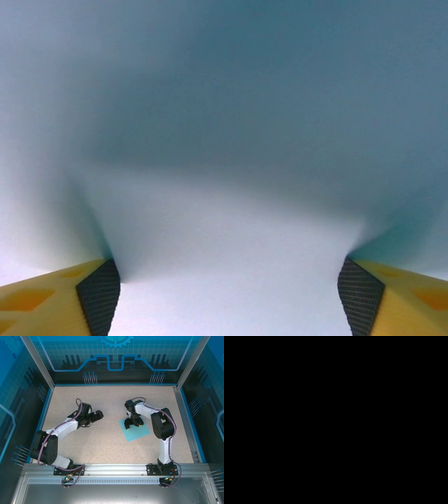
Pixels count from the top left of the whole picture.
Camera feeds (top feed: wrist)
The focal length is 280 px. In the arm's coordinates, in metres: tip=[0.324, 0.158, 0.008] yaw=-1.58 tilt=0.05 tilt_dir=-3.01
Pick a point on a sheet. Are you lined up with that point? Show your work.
Sheet: at (224, 176)
Spot straight below the gripper: (228, 270)
Gap right in the picture ≈ -0.001 m
Gap up in the picture ≈ 0.038 m
Picture right, in the arm's axes = (cos(yaw), sin(yaw)) = (cos(-1.58), sin(-1.58)) = (-0.009, -1.000)
Picture up, in the arm's axes = (-sin(yaw), cos(yaw)) = (1.000, -0.009)
Move = gap right * picture right + gap up * picture up = -0.001 * (-0.009, -1.000) + 0.038 * (1.000, -0.009) = (0.038, 0.001) m
New position = tip + move = (0.324, 0.158) + (0.038, 0.001) = (0.362, 0.159) m
Distance to move = sqrt(0.038^2 + 0.001^2) = 0.038 m
Lined up (within 0.02 m)? 0.038 >= 0.02, so no
